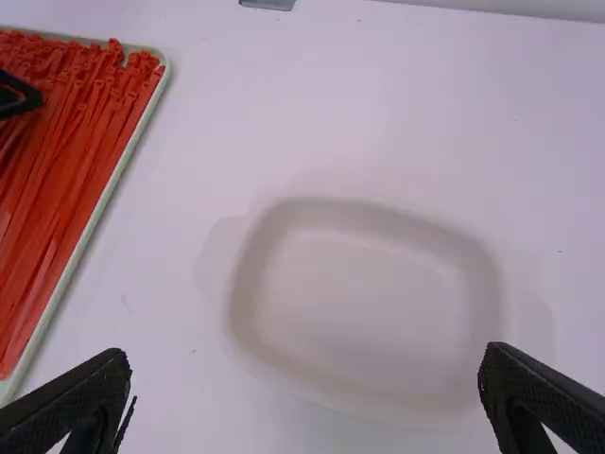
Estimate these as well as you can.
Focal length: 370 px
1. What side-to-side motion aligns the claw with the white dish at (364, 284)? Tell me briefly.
4.6 centimetres right, more or less.
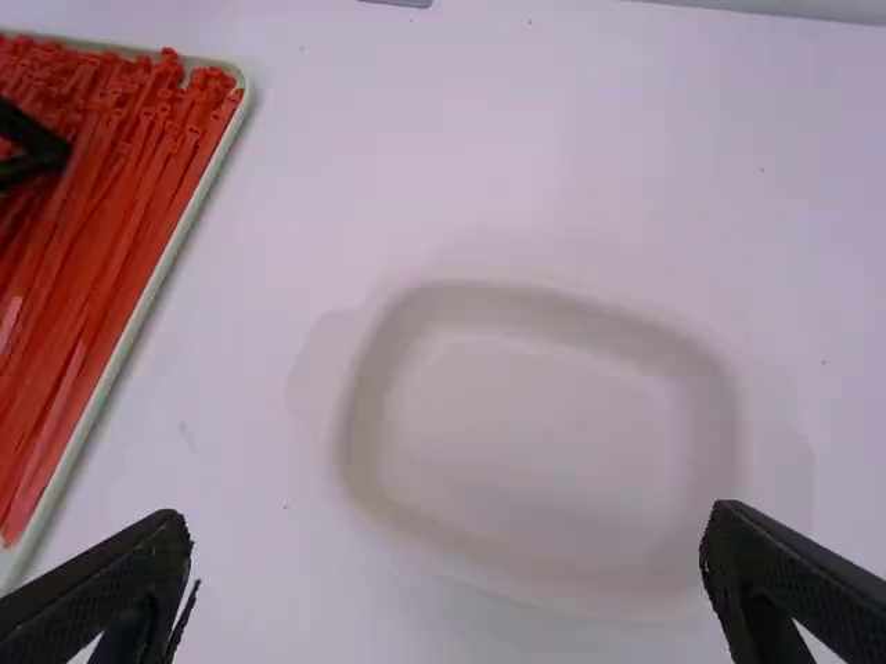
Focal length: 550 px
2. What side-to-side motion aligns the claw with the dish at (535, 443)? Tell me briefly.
4.5 centimetres right, more or less.
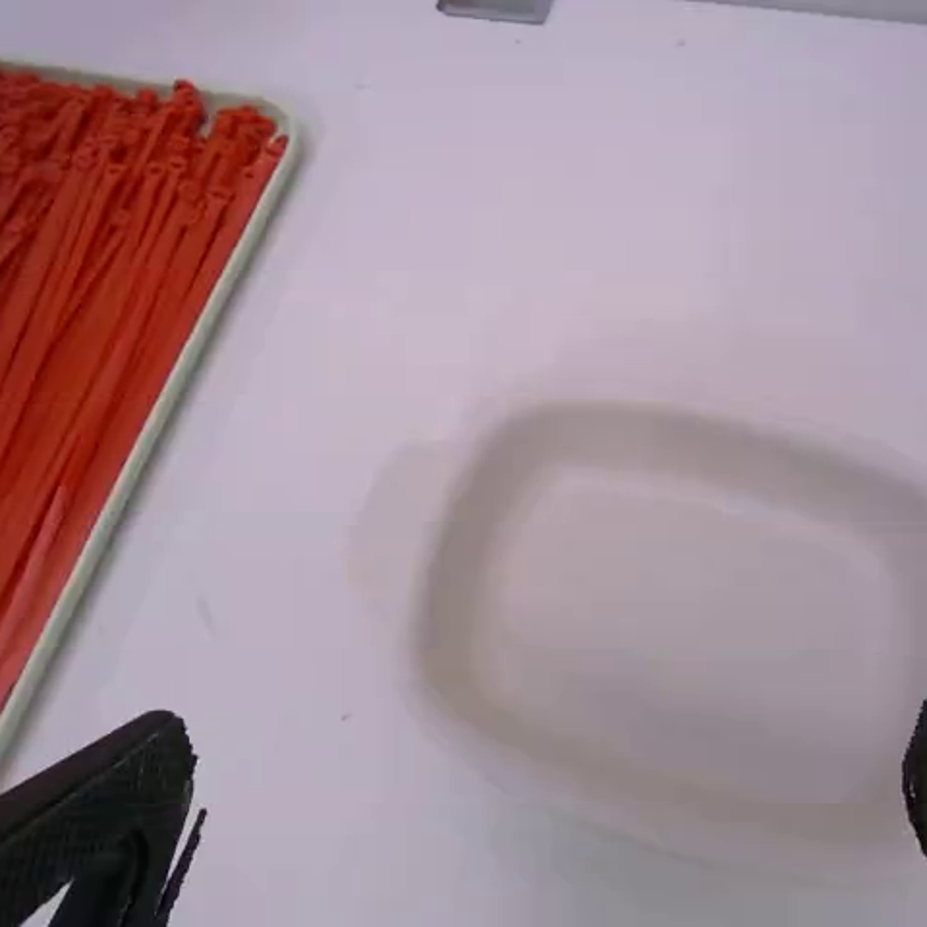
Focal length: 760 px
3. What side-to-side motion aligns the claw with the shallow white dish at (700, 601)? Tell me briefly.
5.6 centimetres right, more or less.
